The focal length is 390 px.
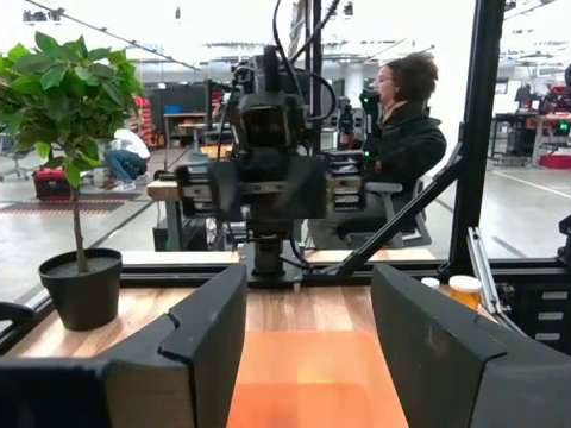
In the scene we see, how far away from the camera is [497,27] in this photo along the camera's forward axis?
61.8 centimetres

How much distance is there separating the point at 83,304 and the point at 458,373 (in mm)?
630

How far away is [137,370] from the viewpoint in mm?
41

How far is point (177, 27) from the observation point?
4.692 m

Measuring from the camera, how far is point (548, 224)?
3.623m

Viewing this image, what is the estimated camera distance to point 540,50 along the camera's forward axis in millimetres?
4969

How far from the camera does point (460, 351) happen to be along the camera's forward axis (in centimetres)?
6.4

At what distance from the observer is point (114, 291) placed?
2.051 feet

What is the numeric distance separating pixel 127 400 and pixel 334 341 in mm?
470

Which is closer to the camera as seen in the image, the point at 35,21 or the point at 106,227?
the point at 106,227

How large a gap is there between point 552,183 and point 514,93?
4.446ft

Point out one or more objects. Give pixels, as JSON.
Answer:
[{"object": "seated person", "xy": [403, 124]}]

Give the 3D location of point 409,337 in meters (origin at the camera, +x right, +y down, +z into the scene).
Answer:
(0.026, 0.026, 0.082)

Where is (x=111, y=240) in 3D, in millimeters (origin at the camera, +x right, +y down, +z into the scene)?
(-1536, 236, 3358)

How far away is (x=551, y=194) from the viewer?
15.296ft

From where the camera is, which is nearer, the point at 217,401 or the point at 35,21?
the point at 217,401

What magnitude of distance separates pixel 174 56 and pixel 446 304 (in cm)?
532.5

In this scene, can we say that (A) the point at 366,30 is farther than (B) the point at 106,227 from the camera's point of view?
Yes
